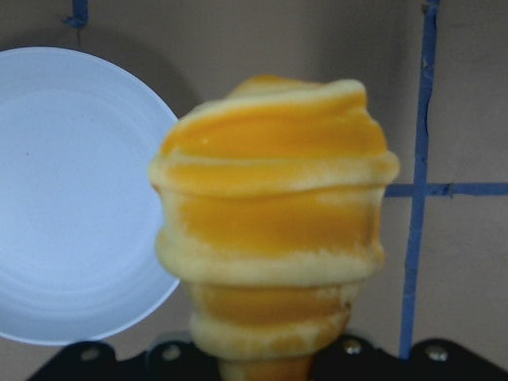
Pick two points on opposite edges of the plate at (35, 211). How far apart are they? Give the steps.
Physical size ≈ 20.1 cm
Edge pixels: (44, 47), (44, 344)
Size in the image = 344 - 47 = 297 px
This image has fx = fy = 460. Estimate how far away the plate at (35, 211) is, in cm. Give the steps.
Depth = focal length * physical size / size in the image = 460 * 20.1 / 297 = 31.1 cm
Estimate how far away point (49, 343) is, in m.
0.313
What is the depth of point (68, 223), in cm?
32.5
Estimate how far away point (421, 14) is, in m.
0.320
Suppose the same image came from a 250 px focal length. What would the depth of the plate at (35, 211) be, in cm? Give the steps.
Depth = focal length * physical size / size in the image = 250 * 20.1 / 297 = 16.9 cm
